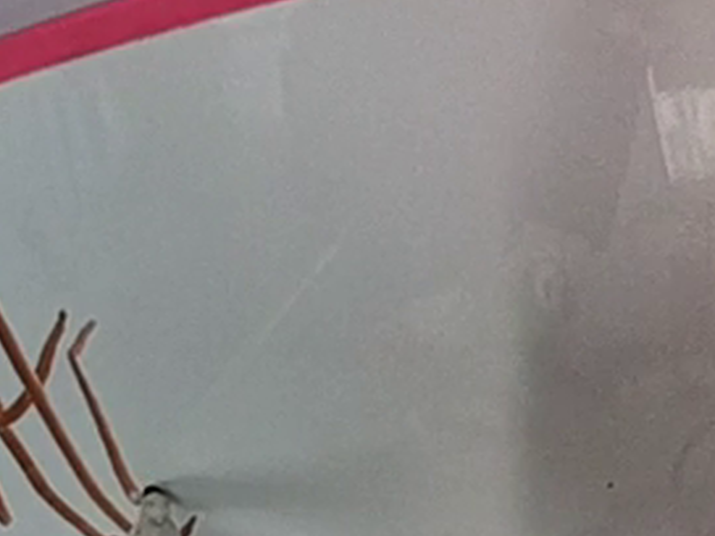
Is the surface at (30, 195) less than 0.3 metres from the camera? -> Yes
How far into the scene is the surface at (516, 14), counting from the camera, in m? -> Around 0.101 metres
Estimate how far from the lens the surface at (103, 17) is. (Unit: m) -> Around 0.106 metres
